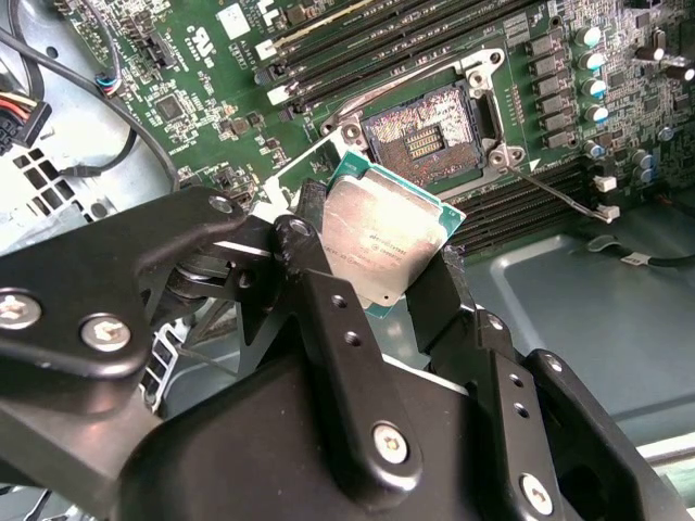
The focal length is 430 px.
the surface at (367, 397) depth estimate (m) ... 0.07
line length the thin silver-beige square cpu at pixel (386, 232) to the surface at (367, 397) (m) ... 0.08
closer: the thin silver-beige square cpu at pixel (386, 232) or the surface at (437, 109) ... thin silver-beige square cpu at pixel (386, 232)
the surface at (340, 404) camera distance (m) ... 0.07
